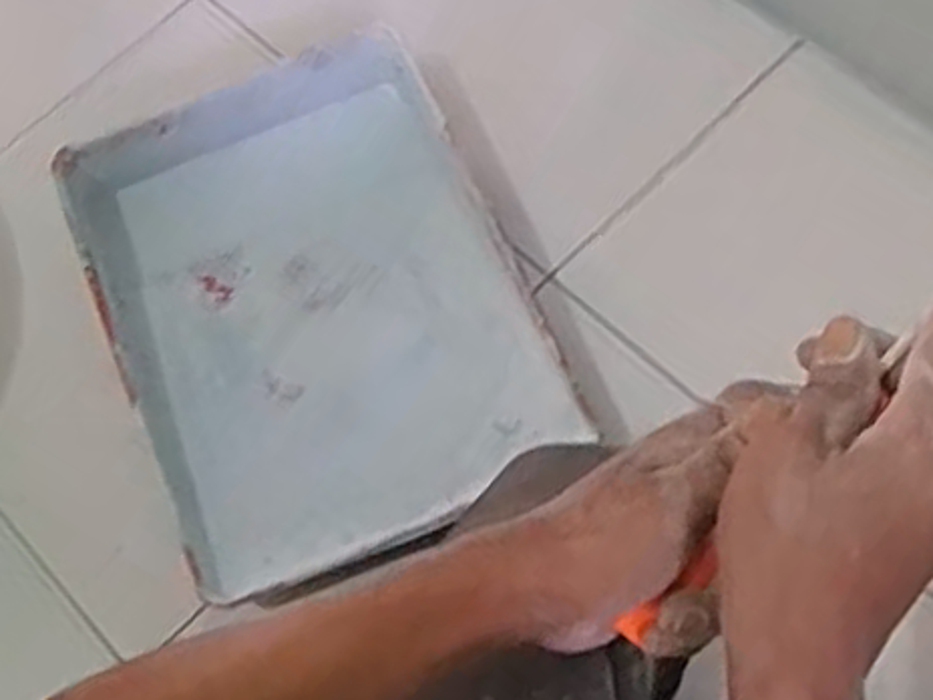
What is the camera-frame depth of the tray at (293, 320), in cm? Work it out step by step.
Edges: (233, 83), (413, 541)
Physical size across the view ~ 35.0 cm
Size in pixels = sqrt((413 - 233)**2 + (541 - 83)**2) = 492 px
Focal length ~ 1210 px
Depth = focal length * physical size / size in pixels = 1210 * 35.0 / 492 = 86.1 cm
